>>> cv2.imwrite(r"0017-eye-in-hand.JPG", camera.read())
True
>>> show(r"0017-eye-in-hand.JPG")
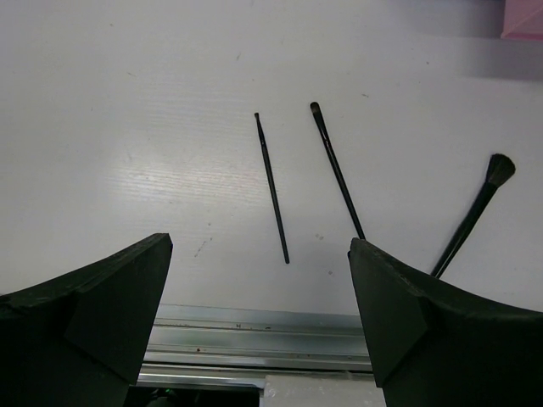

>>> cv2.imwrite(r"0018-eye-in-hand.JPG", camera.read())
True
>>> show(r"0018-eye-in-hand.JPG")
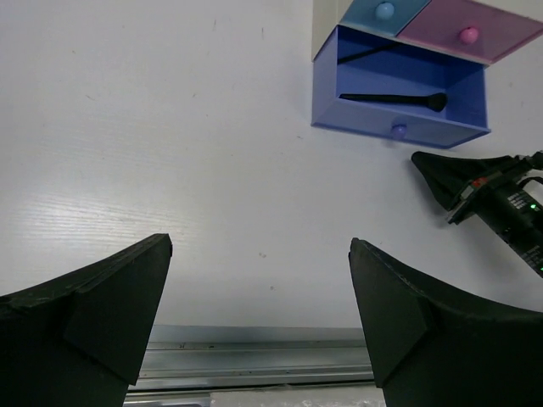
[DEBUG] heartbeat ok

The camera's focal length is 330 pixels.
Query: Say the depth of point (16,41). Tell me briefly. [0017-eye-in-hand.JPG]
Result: Estimated at 353 millimeters.
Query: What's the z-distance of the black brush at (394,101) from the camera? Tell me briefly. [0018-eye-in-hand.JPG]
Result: Maybe 476 millimeters.
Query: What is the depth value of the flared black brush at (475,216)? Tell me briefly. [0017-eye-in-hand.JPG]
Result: Approximately 355 millimeters.
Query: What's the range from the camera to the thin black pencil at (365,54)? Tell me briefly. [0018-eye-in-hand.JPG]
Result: It's roughly 477 millimeters from the lens.
